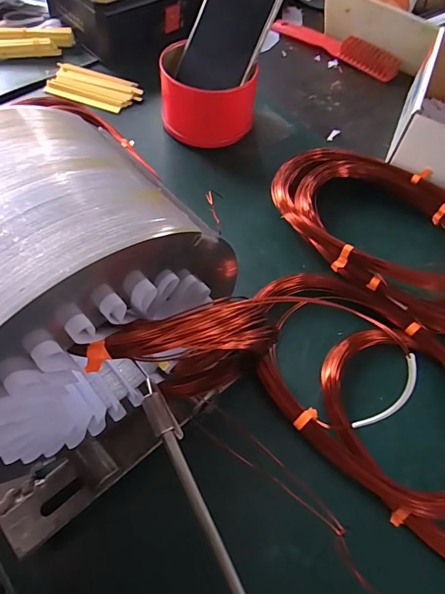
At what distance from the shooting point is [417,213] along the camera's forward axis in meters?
0.41

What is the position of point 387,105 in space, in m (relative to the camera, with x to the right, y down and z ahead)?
(0.208, -0.241, 0.509)

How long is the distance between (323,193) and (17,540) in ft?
1.29

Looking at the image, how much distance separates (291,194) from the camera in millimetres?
398

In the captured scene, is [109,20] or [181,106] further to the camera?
[109,20]

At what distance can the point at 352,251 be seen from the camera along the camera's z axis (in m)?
0.34

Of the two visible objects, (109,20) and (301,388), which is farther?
(109,20)

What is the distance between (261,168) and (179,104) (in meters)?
0.11

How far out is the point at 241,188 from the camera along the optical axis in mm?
427

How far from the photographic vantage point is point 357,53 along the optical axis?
542mm

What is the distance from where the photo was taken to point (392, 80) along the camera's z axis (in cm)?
53.9

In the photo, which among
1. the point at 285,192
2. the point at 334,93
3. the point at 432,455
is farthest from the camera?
the point at 334,93

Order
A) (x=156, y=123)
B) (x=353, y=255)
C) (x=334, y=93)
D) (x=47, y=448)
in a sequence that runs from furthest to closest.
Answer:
(x=334, y=93) > (x=156, y=123) > (x=353, y=255) > (x=47, y=448)

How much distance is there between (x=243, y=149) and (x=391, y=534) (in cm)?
38.5

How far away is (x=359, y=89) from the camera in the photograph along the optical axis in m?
0.53

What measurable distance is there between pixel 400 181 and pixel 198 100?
0.716 feet

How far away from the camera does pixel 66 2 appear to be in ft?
1.62

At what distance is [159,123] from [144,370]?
13.52 inches

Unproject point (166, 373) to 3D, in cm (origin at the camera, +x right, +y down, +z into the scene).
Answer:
(-3.2, 4.3, 22.6)

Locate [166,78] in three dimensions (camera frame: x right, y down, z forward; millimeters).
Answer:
(-58, -225, 412)

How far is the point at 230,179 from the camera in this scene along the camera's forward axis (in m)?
0.43

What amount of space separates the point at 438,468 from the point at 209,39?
457 millimetres

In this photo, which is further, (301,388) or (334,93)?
(334,93)
